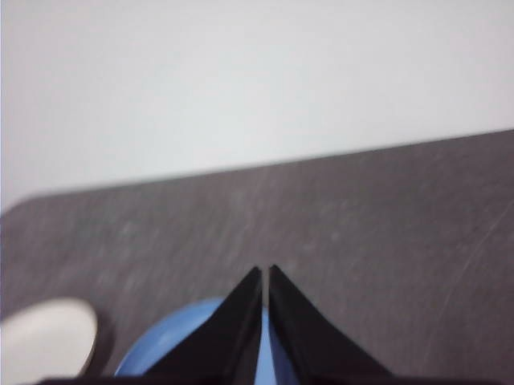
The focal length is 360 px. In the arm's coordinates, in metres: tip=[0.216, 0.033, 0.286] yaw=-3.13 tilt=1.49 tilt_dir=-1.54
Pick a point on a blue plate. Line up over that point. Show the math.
Blue plate: at (172, 329)
Where the gripper would land: below the picture
Offset right in the picture ~ -0.181 m
Offset up in the picture ~ 0.229 m
Picture right, in the arm's axes = (cos(yaw), sin(yaw)) = (cos(-3.13), sin(-3.13)) = (-1.000, -0.012)
Picture up, in the arm's axes = (-sin(yaw), cos(yaw)) = (0.012, -1.000)
Move = offset right * picture right + offset up * picture up = -0.181 * (-1.000, -0.012) + 0.229 * (0.012, -1.000) = (0.184, -0.227) m
Goal = tip + move = (0.216, 0.033) + (0.184, -0.227) = (0.400, -0.194) m
Length of the move = sqrt(0.184**2 + (-0.227)**2) = 0.292 m
Lined up before moving (within 0.02 m)? 0.292 >= 0.02, so no
